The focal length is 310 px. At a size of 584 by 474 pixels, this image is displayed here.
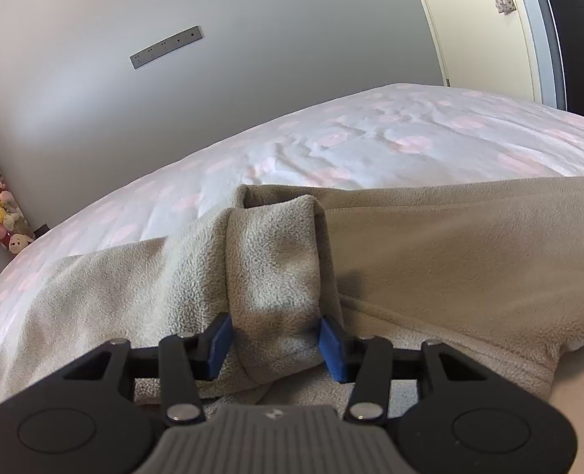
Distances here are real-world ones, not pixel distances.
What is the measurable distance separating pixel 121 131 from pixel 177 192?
132.7 centimetres

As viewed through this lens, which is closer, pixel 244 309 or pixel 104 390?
pixel 104 390

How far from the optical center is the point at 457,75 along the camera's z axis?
172.3 cm

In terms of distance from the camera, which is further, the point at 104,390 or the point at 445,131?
the point at 445,131

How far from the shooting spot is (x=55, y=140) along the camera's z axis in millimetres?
1474

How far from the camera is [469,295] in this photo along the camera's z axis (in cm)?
18.6

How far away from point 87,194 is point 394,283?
2.039 meters

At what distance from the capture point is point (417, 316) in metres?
0.184

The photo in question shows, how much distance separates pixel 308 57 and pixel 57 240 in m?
1.630

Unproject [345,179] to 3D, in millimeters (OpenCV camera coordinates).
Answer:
(72, -77, 410)

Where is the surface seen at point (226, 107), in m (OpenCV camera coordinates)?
(-0.375, -0.757, 1.677)

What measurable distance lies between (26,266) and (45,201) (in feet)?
4.357

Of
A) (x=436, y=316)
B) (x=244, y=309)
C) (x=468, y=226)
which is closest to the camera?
(x=244, y=309)

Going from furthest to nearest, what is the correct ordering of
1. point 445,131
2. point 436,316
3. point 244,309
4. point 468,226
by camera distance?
point 445,131 → point 468,226 → point 436,316 → point 244,309

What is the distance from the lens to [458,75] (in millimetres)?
1714

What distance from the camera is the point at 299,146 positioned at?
2.025ft

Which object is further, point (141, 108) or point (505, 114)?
point (141, 108)

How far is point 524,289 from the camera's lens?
17.6 cm

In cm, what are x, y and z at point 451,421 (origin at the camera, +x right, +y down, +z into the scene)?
(3.3, 3.7, 4.9)

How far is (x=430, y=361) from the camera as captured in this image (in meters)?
0.078

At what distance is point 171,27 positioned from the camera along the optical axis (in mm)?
1396

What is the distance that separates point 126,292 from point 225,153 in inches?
26.16

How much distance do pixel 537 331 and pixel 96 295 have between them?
1.041ft
